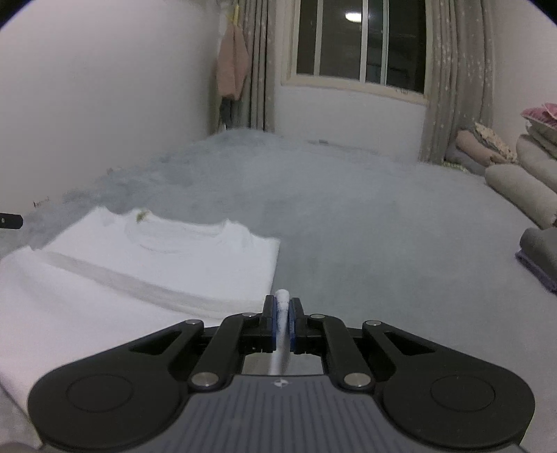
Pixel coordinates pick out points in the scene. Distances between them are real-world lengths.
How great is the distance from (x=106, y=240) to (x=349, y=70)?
2.534m

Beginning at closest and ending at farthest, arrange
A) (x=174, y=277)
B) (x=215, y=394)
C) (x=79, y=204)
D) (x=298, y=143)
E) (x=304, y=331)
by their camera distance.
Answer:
(x=215, y=394) → (x=304, y=331) → (x=174, y=277) → (x=79, y=204) → (x=298, y=143)

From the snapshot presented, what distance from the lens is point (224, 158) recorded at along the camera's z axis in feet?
2.559

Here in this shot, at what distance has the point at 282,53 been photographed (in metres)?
1.937

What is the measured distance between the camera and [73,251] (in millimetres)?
253

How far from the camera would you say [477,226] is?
1.505 ft

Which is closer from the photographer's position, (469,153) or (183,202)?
(183,202)

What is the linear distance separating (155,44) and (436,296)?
1.979 meters

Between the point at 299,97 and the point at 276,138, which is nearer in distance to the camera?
the point at 276,138

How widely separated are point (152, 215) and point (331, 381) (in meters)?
0.377

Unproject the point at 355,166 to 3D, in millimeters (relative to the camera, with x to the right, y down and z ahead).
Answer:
(247, -250, 797)

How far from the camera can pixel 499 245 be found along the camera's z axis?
38.4cm

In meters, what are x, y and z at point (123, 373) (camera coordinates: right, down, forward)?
(-0.040, 0.033, 0.051)

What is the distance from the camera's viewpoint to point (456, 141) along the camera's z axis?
1718 millimetres

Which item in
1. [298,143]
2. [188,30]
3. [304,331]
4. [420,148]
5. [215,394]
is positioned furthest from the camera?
[420,148]

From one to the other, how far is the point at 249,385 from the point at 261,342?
34 millimetres

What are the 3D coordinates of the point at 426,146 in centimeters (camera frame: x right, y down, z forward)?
(130.8, -85.7, 193.1)

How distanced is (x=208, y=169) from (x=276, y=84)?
1.922m

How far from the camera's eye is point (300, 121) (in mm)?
2203

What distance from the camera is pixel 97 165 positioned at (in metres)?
1.108

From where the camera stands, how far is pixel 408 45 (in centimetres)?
173.7

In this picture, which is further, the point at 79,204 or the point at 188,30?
the point at 188,30

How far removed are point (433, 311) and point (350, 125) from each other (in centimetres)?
226.2
